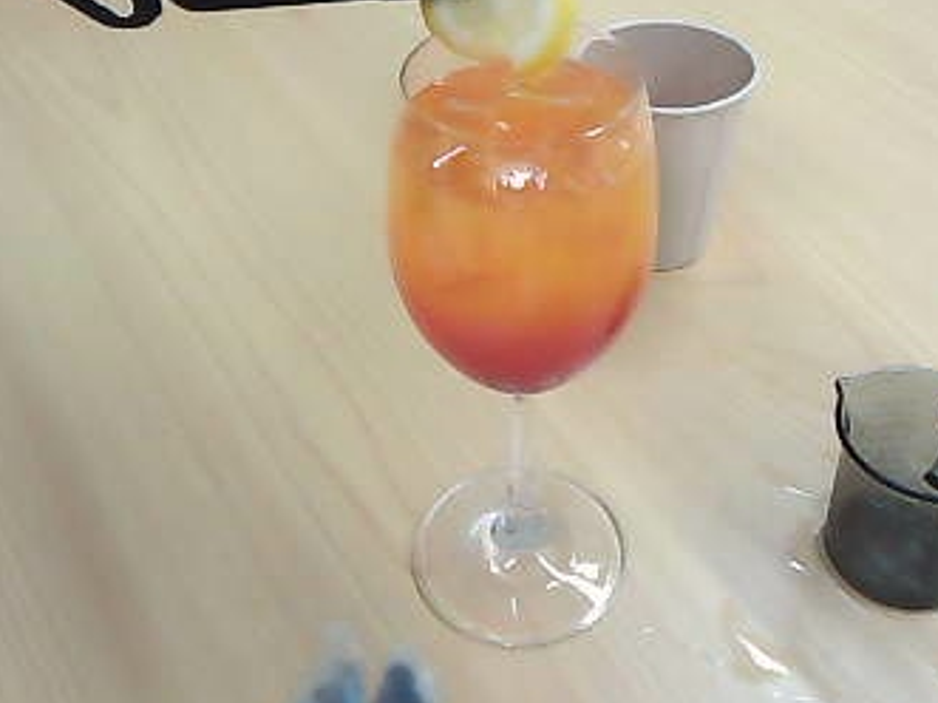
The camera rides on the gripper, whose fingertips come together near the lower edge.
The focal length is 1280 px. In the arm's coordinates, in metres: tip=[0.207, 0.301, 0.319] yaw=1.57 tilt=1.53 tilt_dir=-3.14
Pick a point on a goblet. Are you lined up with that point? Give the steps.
Goblet: pixel (522, 253)
Spot straight below the gripper: below the image
Gap right in the image ≈ 0.014 m
Gap up in the image ≈ 0.206 m
Image right, in the arm's axes = (cos(yaw), sin(yaw)) = (cos(1.57), sin(1.57)) = (0.001, 1.000)
Image up, in the arm's axes = (-sin(yaw), cos(yaw)) = (-1.000, 0.001)
Move = gap right × image right + gap up × image up = 0.014 × (0.001, 1.000) + 0.206 × (-1.000, 0.001) = (-0.206, 0.014) m
Goal = tip + move = (0.207, 0.301) + (-0.206, 0.014) = (0.001, 0.315) m
Length of the move = √((-0.206)² + 0.014²) = 0.206 m
Lined up (within 0.02 m)? 0.206 ≥ 0.02, so no
